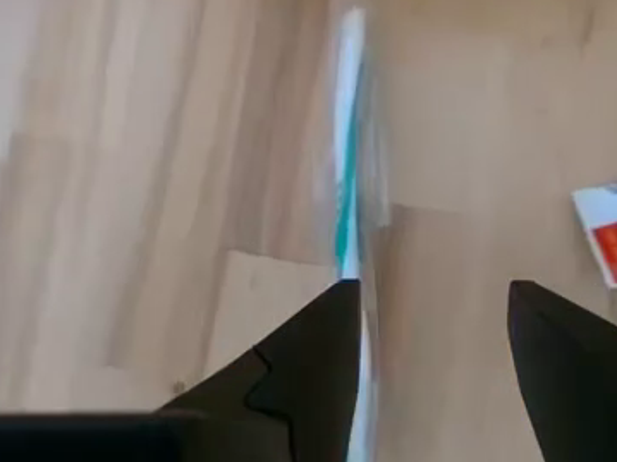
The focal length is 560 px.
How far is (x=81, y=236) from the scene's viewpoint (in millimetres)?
221

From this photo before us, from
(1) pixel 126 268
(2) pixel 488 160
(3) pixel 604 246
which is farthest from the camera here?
(1) pixel 126 268

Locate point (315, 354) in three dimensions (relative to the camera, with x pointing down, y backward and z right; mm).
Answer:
(17, -76, 1)

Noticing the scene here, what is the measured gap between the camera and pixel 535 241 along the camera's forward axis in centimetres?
17.9

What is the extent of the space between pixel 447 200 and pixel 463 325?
0.141 ft

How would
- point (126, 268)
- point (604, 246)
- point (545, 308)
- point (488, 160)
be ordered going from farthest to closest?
point (126, 268)
point (488, 160)
point (604, 246)
point (545, 308)

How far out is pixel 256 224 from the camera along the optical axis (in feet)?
0.669

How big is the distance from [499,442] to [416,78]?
127mm

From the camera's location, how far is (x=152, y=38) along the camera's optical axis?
217 millimetres

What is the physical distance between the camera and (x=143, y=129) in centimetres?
21.6

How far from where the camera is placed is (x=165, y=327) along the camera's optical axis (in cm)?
21.1

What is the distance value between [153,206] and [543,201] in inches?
5.50

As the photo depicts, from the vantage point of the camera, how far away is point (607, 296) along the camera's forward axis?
0.172 metres

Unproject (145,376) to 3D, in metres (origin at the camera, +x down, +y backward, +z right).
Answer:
(0.053, -0.212, -0.058)

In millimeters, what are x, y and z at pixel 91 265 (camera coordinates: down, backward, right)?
(12, -219, -79)

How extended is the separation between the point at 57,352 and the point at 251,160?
0.334 ft

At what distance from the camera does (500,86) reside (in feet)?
0.602

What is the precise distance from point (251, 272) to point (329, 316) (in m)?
0.117

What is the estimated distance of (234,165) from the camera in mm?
207

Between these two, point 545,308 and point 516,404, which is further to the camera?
point 516,404

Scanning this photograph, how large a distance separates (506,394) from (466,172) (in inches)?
2.98

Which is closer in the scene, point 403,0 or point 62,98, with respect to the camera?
point 403,0

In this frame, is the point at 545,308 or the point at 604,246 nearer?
the point at 545,308
